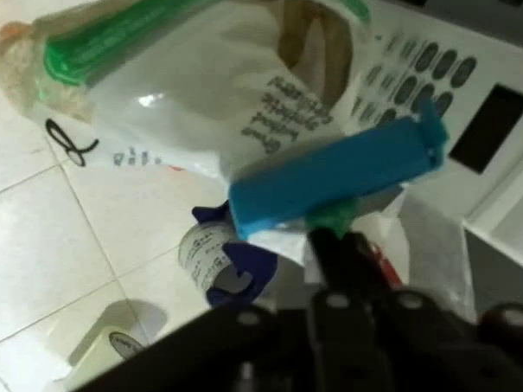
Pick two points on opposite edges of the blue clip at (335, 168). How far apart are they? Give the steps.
Physical size: about 1.4 cm
Edge pixels: (326, 146), (348, 197)
Size in pixels = sqrt((348 - 326)^2 + (197 - 146)^2) = 56 px
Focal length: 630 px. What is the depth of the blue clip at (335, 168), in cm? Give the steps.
Depth = focal length * physical size / size in pixels = 630 * 1.4 / 56 = 15.8 cm
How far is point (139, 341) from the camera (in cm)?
51.8
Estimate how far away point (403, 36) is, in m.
0.320
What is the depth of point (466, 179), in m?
0.278
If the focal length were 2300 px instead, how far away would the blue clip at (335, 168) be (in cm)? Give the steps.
Depth = focal length * physical size / size in pixels = 2300 * 1.4 / 56 = 57.5 cm
